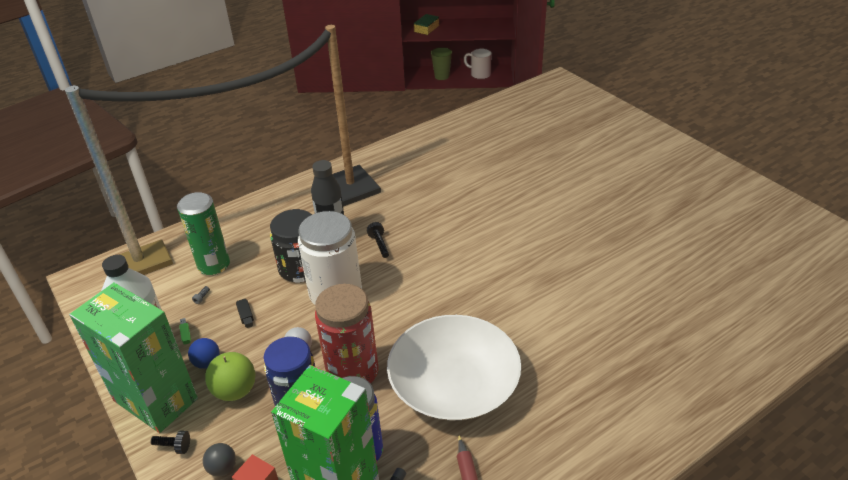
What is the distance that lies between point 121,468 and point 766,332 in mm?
1388

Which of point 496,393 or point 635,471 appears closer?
point 635,471

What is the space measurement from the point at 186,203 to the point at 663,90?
7.271 feet

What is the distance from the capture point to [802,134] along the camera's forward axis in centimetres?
258.7

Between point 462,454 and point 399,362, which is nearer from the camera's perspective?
point 462,454

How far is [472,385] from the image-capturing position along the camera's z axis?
1.001 metres

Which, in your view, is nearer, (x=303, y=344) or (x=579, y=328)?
(x=303, y=344)

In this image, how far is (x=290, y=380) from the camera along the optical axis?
2.971 ft

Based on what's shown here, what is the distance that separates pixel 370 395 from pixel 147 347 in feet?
0.914

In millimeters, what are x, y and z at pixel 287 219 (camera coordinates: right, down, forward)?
(-210, -32, 1138)

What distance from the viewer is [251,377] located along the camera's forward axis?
98.5 cm

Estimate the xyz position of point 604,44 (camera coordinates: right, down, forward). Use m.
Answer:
(0.771, -0.835, 3.157)

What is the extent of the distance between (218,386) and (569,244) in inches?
23.43

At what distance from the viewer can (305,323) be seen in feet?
3.626

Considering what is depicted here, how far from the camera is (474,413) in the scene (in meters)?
0.949

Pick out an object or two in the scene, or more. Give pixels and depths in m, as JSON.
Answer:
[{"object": "ball", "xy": [219, 459], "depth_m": 0.892}, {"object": "jar", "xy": [346, 332], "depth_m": 0.925}]

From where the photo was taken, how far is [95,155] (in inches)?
41.98

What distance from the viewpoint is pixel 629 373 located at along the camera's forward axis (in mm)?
1011
